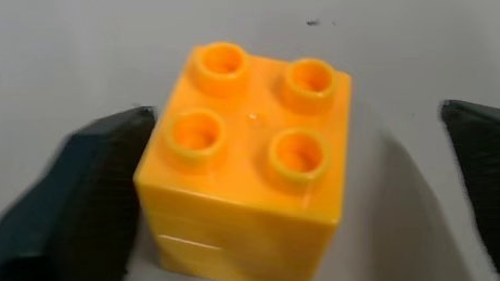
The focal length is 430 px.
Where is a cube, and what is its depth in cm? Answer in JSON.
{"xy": [246, 173], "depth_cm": 7.2}
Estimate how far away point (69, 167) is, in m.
0.071
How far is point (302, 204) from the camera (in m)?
0.070
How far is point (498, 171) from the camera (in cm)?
7.7
